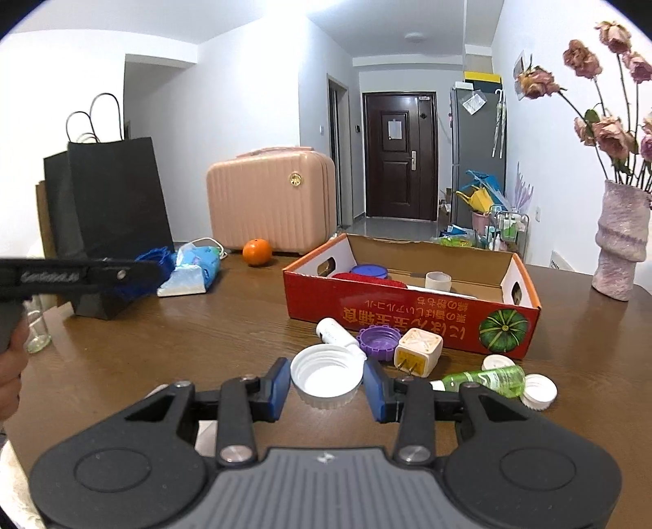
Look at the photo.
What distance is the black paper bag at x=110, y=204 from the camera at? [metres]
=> about 0.434 m
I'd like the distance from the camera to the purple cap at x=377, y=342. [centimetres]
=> about 32.7 cm
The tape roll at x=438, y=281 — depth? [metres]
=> about 0.462 m
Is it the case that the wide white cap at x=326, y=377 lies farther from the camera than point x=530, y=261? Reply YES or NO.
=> NO
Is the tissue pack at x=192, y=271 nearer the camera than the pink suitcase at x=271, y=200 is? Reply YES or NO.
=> YES
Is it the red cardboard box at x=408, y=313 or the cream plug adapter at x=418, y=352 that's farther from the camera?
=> the red cardboard box
